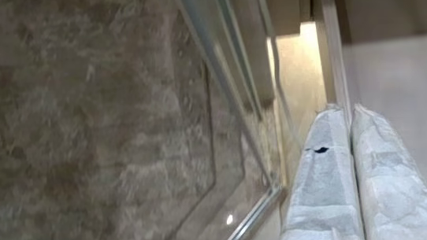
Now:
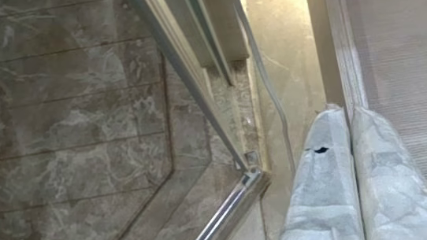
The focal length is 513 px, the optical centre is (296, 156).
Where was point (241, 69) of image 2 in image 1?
[269, 108]
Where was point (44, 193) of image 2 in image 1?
[117, 195]
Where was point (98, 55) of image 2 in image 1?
[159, 91]
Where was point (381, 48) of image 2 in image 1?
[372, 109]
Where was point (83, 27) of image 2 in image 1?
[147, 69]
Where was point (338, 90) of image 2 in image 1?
hidden
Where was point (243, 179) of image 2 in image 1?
[268, 192]
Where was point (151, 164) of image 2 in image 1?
[199, 177]
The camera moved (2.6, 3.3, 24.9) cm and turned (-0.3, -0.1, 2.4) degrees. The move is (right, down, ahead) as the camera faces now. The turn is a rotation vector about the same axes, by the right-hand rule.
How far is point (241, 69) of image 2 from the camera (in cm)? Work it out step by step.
Match in image 1: (269, 108)
Lens distortion: small
Corrected for the turn = (269, 108) rotated by (0.3, 0.1, -2.4) degrees = (268, 106)
Disparity in y = 106 - 69 = 37 px
Pixels from centre = 106 - 156 = -50 px
Depth = (focal length · move down - pixels from centre · move ahead) / disparity = (513 · 3.3 - (-50) · 24.9) / 37 = (1692.9 - (-1245)) / 37 = 2937.9 / 37 = 79.4 cm
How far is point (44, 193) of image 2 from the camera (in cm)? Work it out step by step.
Match in image 1: (117, 195)
Lens distortion: small
Corrected for the turn = (117, 195) rotated by (0.3, 0.1, -2.4) degrees = (120, 200)
Disparity in x = 120 - 44 = 76 px
Pixels from centre = 120 - 296 = -176 px
Depth = (focal length · move right - pixels from centre · move ahead) / disparity = (513 · 2.6 - (-176) · 24.9) / 76 = (1333.8 - (-4382.4)) / 76 = 5716.2 / 76 = 75.2 cm
